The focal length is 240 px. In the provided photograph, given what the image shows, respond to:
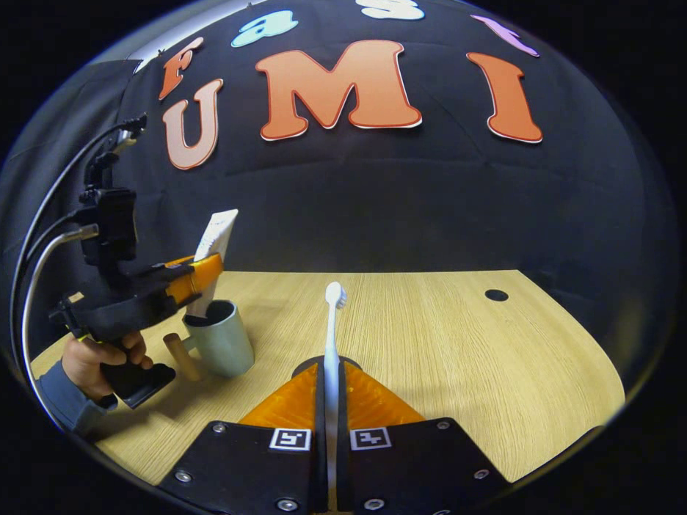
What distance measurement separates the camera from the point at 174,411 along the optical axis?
171 millimetres

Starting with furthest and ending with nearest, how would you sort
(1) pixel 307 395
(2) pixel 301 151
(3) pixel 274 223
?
(3) pixel 274 223 → (2) pixel 301 151 → (1) pixel 307 395

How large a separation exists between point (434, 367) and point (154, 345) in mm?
466

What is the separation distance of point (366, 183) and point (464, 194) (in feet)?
0.700

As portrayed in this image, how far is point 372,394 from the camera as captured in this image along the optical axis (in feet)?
0.320

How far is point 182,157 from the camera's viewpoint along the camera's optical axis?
562 millimetres

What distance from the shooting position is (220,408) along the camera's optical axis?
0.193 meters

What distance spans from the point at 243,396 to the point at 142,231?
960 millimetres

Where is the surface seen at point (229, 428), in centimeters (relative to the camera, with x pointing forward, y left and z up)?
(5.6, 4.0, -7.1)

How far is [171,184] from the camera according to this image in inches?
24.19

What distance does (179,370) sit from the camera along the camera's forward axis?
25.0 centimetres

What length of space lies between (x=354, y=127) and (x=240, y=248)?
19.10 inches

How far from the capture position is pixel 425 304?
39.9 centimetres

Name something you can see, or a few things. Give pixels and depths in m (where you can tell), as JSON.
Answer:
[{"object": "desk", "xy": [457, 361], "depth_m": 0.251}, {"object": "white toothpaste", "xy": [213, 246]}, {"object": "grey-blue cup", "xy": [222, 342], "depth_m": 0.233}, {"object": "slim white toothbrush", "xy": [332, 331]}]

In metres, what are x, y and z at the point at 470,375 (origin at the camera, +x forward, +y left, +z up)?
(0.221, -0.157, -0.160)

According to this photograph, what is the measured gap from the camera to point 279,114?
1.469ft

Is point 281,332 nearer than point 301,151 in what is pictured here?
Yes

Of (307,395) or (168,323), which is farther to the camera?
(168,323)
